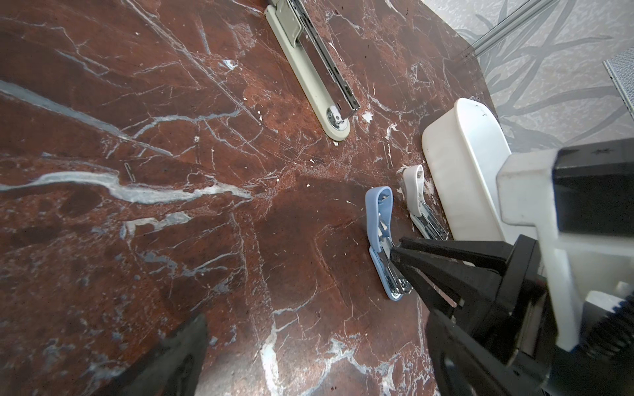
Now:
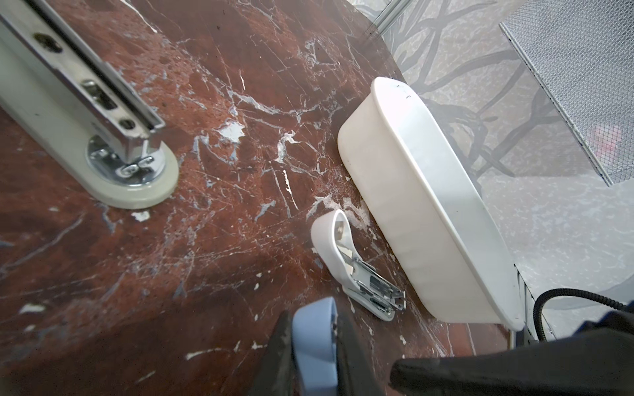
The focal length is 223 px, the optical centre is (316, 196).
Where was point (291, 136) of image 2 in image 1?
[394, 126]
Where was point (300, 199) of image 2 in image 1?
[395, 162]
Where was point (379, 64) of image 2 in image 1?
[468, 84]
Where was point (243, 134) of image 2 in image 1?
[371, 119]
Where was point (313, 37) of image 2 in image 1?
[417, 61]
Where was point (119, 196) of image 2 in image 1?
[333, 132]
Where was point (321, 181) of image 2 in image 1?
[407, 157]
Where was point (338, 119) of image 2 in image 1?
[424, 122]
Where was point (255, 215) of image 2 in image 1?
[373, 161]
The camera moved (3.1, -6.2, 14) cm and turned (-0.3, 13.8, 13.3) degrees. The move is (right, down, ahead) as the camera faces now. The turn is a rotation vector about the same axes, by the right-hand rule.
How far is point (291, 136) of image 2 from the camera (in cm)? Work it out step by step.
Same point in image 1: (394, 126)
Lens distortion: small
Corrected for the turn = (394, 126) rotated by (0.3, -13.8, -13.3) degrees = (321, 118)
Shift in x = 321 - 291 = 30 px
Pixels from centre = 321 - 316 = 5 px
Depth = (focal length * move right - pixels from centre * move ahead) / shift = (223 * 3.1 - 5 * 14) / 30 = (691.3 - 70) / 30 = 621.3 / 30 = 20.7 cm
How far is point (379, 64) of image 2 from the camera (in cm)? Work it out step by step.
Same point in image 1: (468, 84)
Lens distortion: small, but non-square pixels can throw off triangulation
Depth ~ 48.9 cm
